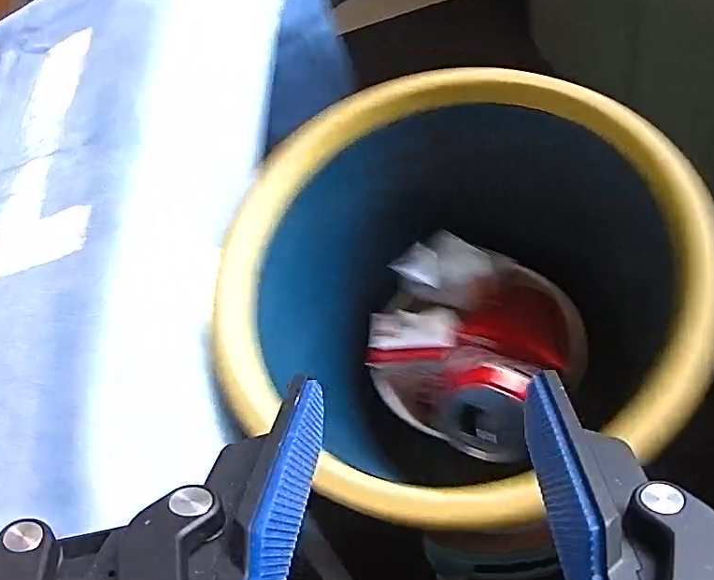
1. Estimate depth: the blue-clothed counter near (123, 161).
roughly 27.5 centimetres
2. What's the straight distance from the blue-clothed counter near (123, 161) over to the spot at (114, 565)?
roughly 24.4 centimetres
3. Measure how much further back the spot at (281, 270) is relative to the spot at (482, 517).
roughly 12.4 centimetres
